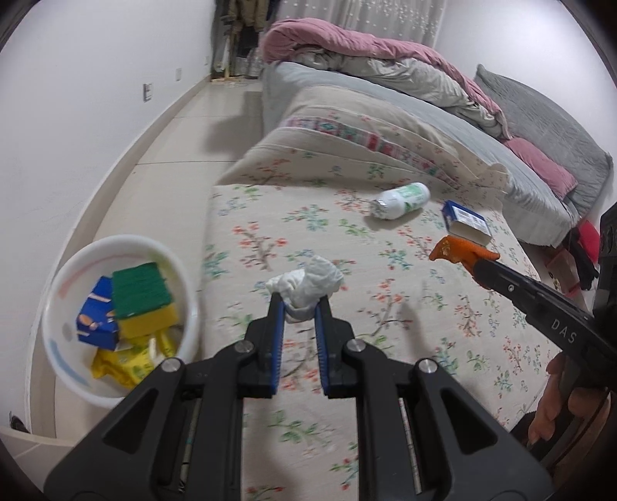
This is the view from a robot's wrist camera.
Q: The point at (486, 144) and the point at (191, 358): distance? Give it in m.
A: 1.018
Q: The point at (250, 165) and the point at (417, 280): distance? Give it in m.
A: 0.241
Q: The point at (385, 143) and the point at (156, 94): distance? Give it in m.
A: 1.174
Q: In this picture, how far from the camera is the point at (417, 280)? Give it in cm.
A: 23.9
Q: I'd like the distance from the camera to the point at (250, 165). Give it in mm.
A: 282
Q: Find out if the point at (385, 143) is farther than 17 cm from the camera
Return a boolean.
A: true
